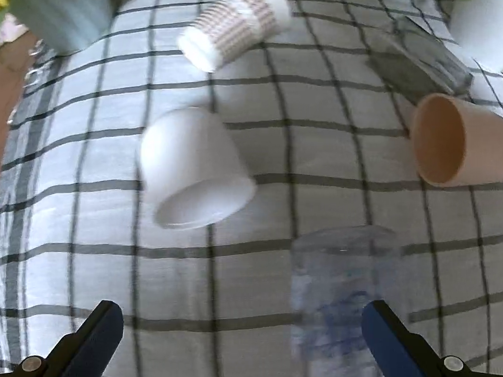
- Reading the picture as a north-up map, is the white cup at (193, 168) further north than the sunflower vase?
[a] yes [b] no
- [b]
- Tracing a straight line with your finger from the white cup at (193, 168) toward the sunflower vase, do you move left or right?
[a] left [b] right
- [a]
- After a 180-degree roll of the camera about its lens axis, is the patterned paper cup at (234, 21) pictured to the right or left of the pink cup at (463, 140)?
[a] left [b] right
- [b]
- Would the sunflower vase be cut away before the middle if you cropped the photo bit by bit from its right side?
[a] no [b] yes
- [a]
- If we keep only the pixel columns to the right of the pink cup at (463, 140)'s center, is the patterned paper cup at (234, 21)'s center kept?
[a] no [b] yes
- [a]
